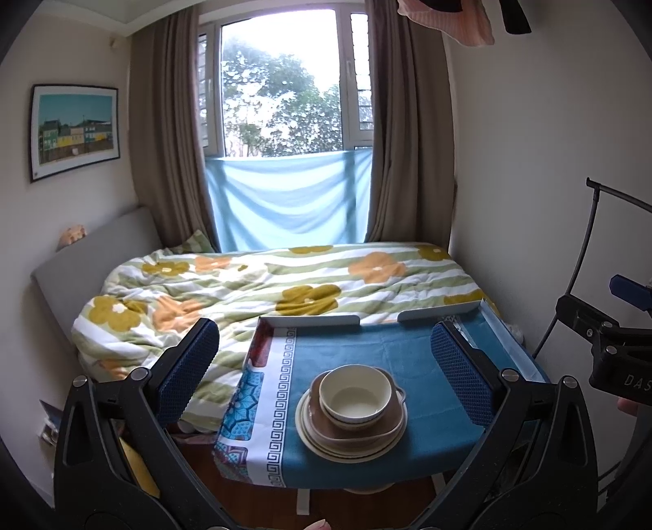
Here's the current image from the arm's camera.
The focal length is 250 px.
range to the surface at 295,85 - 163 cm
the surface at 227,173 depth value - 175 cm
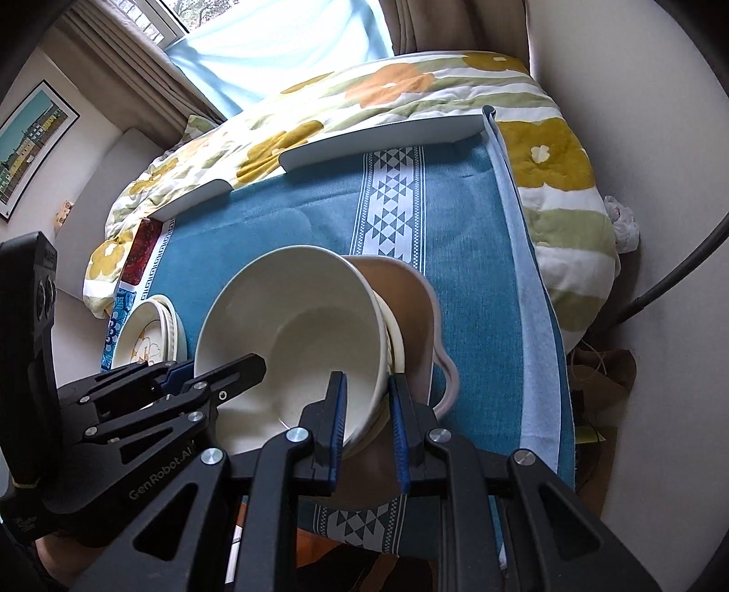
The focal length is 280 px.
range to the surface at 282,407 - 16 cm
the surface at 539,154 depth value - 41 cm
